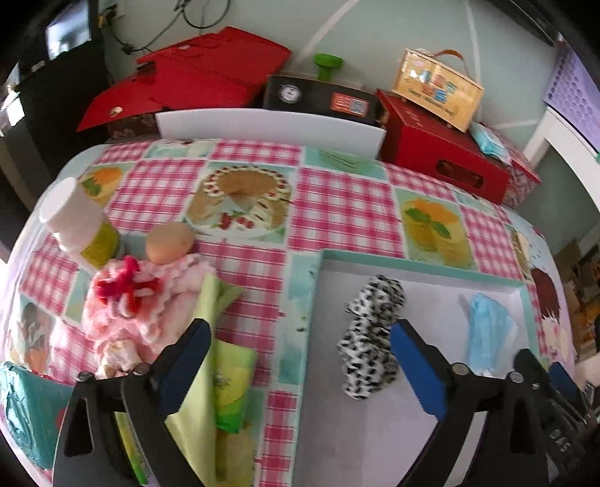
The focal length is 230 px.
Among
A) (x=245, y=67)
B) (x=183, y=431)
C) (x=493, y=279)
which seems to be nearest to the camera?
(x=183, y=431)

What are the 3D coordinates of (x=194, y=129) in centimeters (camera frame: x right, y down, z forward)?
(-18.4, -22.6, 33.0)

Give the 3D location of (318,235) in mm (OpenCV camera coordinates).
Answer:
(19, -23, 229)

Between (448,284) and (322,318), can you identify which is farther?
(448,284)

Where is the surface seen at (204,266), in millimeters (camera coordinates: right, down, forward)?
(-77, 7, 178)

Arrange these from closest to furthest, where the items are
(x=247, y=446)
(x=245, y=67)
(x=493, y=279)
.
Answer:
(x=247, y=446) → (x=493, y=279) → (x=245, y=67)

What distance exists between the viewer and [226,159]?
0.274 meters

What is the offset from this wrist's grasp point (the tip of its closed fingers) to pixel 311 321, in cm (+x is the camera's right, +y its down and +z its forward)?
(0.9, 1.3, 3.7)

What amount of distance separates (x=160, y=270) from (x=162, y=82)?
1.161 feet

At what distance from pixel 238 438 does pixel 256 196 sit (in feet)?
0.774

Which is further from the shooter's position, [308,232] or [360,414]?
[308,232]

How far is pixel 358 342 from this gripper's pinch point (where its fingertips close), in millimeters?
41

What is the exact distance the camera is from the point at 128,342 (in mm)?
128

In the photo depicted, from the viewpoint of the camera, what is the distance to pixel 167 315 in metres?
0.152

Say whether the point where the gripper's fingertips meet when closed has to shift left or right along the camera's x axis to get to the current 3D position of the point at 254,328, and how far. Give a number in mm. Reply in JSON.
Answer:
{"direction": "left", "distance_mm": 35}

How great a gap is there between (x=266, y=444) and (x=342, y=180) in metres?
0.289

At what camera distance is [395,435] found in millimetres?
133

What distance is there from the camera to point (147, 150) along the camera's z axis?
27.8cm

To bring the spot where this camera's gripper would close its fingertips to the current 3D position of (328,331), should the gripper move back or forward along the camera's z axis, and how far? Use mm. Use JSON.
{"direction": "forward", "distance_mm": 47}

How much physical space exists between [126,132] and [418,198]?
714 millimetres

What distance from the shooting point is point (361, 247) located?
0.744 ft

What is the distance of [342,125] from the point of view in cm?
31.5

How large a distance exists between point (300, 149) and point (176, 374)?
0.999ft

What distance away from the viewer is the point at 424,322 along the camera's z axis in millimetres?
188

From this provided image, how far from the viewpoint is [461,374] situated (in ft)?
0.202

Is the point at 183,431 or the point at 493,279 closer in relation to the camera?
the point at 183,431

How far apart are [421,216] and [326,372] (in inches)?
8.65
